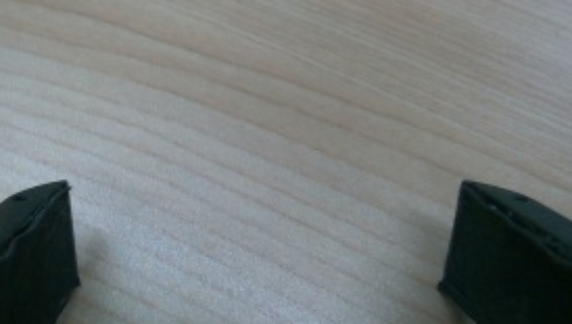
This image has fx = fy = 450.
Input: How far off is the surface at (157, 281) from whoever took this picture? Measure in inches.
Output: That's 3.8 inches.
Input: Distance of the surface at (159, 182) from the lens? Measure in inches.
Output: Depth: 4.2 inches.
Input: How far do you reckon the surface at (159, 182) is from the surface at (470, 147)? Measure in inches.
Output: I'd say 3.1 inches.
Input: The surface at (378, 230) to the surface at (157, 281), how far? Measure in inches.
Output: My estimate is 2.1 inches.
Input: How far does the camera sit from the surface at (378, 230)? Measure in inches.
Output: The surface at (378, 230) sits about 4.3 inches away.
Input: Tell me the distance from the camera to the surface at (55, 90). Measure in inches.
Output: 4.5 inches from the camera.
